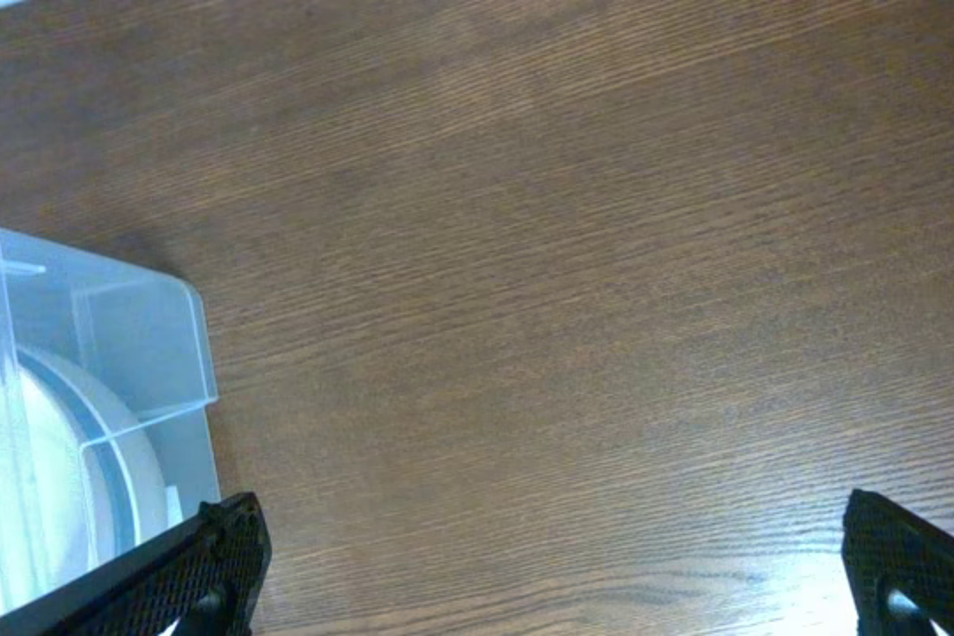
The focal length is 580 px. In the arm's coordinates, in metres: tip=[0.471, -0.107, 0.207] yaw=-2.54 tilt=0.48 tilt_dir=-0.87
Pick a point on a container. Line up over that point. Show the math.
Container: at (101, 509)
Going straight down, the gripper lands at: (563, 400)
Error right in the picture ≈ -0.204 m
Error up in the picture ≈ -0.045 m
Picture right, in the arm's axes = (cos(yaw), sin(yaw)) = (cos(-2.54), sin(-2.54)) = (-0.824, -0.566)
Picture up, in the arm's axes = (-sin(yaw), cos(yaw)) = (0.566, -0.824)
Move = error right × picture right + error up × picture up = -0.204 × (-0.824, -0.566) + (-0.045) × (0.566, -0.824) = (0.143, 0.153) m
Goal = tip + move = (0.471, -0.107) + (0.143, 0.153) = (0.614, 0.046) m
Length of the move = √(0.143² + 0.153²) = 0.209 m
Lined up already (within 0.02 m)? 0.209 ≥ 0.02, so no
